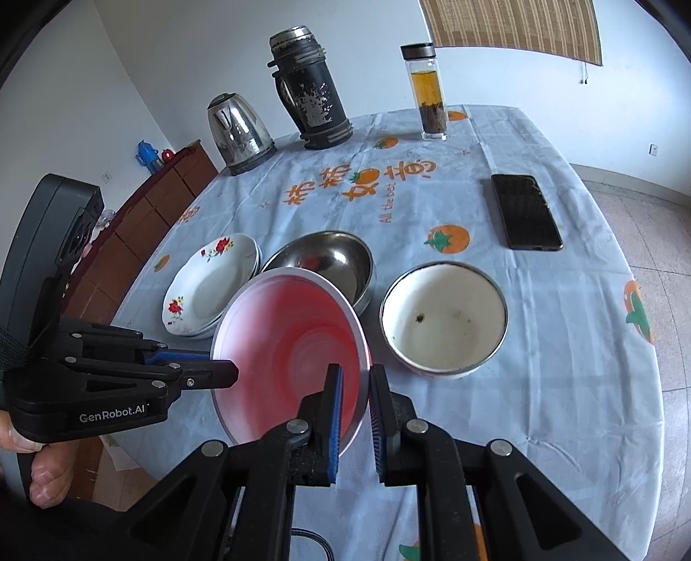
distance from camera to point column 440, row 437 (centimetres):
7
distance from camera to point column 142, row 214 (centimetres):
172
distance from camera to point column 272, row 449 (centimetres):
6
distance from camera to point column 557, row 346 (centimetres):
20
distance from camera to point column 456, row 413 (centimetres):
20
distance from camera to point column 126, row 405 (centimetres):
8
